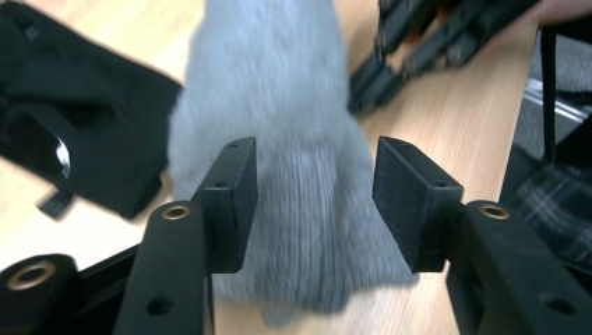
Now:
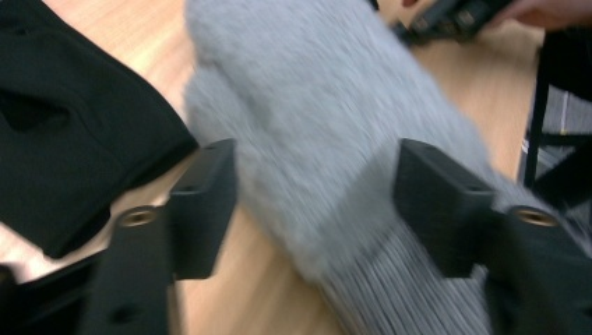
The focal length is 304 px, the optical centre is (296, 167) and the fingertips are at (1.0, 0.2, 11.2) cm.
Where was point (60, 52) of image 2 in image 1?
[95, 65]
